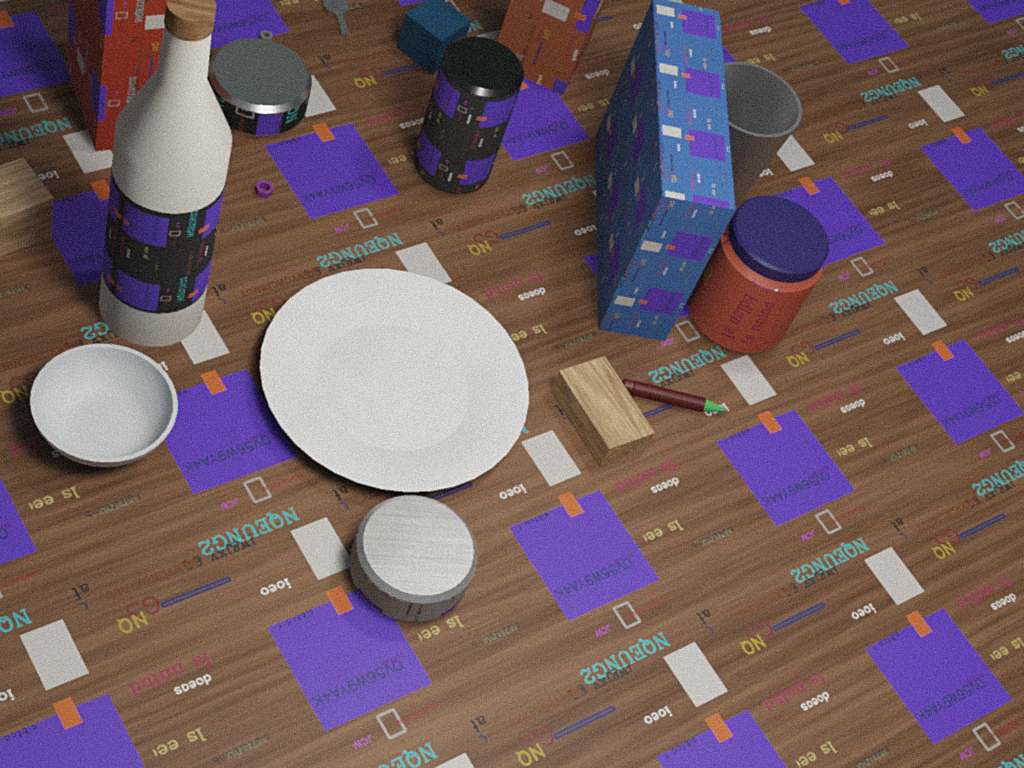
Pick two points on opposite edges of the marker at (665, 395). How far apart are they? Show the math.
True size ≈ 8.5 cm
Opposite edges: (624, 385), (727, 410)
Size in the image = √((727 − 624)² + (410 − 385)²) = 106 px
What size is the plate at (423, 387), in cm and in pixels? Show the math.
True size ≈ 20.2 cm
Opposite edges: (263, 342), (525, 417)
Size in the image = √((525 − 263)² + (417 − 342)²) = 273 px
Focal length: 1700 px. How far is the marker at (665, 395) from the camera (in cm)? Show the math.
Depth = focal length × true size ÷ size in the image = 1700 × 8.5 ÷ 106 = 136.3 cm
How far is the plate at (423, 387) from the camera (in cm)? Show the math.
Depth = focal length × true size ÷ size in the image = 1700 × 20.2 ÷ 273 = 125.8 cm
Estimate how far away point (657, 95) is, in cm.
129.7
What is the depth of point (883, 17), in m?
1.695
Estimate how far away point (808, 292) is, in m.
1.339
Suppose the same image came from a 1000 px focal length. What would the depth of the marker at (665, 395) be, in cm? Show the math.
Depth = focal length × true size ÷ size in the image = 1000 × 8.5 ÷ 106 = 80.2 cm
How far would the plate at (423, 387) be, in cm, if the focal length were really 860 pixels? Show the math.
Depth = focal length × true size ÷ size in the image = 860 × 20.2 ÷ 273 = 63.6 cm
